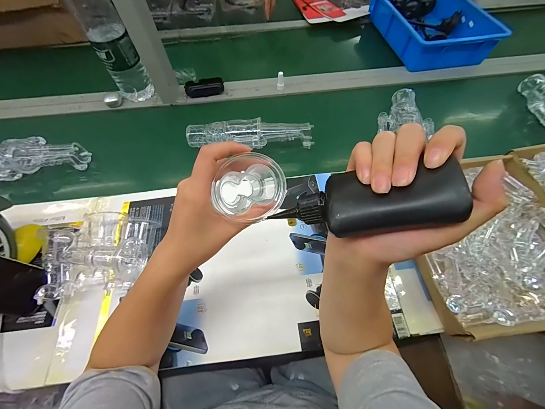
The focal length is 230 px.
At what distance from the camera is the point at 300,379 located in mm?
480

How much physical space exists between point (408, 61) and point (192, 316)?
0.91 m

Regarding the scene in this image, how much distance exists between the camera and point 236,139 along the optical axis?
532mm

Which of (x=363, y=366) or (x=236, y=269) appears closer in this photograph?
(x=363, y=366)

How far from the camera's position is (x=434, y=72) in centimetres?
74.3

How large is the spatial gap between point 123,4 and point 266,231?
546 millimetres

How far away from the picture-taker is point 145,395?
283mm

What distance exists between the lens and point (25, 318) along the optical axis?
1.302 ft

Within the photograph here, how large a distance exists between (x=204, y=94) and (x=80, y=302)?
591 millimetres

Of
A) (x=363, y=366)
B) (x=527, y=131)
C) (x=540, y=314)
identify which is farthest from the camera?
(x=527, y=131)

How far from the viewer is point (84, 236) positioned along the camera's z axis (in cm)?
42.5

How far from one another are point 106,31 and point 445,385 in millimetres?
1054

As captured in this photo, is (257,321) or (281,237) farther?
(281,237)

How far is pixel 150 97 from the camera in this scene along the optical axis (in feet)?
2.24

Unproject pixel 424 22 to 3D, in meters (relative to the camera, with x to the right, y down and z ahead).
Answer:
(0.560, -0.669, 0.856)

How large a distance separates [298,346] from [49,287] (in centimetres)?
40.9

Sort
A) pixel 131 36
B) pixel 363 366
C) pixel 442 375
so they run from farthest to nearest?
1. pixel 131 36
2. pixel 442 375
3. pixel 363 366

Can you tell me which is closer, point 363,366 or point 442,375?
point 363,366

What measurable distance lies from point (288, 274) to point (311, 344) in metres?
0.12

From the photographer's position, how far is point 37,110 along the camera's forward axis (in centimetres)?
68.6

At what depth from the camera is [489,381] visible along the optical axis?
56.9cm

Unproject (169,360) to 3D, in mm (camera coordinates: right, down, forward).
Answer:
(-162, 245, 365)

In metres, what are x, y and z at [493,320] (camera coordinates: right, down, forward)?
(0.350, 0.184, 0.368)
